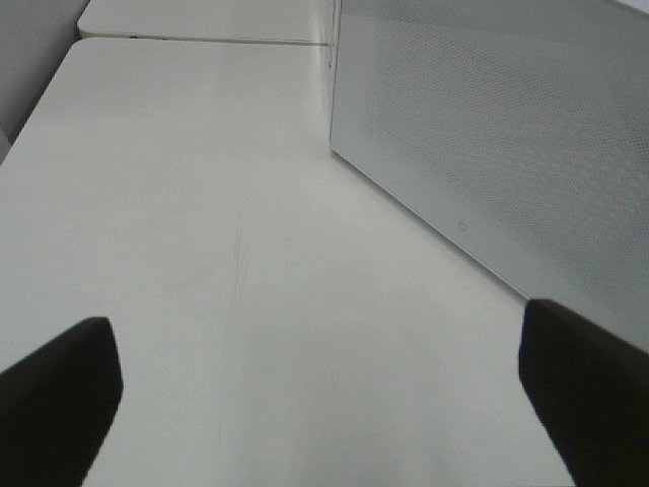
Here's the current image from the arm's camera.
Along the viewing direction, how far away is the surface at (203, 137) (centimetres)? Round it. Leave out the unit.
56
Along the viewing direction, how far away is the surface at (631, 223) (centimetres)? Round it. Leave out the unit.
32
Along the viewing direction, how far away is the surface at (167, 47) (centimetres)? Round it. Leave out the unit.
68
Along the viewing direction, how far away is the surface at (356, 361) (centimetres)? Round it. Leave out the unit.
38
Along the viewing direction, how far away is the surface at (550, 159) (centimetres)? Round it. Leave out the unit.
35
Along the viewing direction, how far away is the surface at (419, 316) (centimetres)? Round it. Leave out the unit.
41
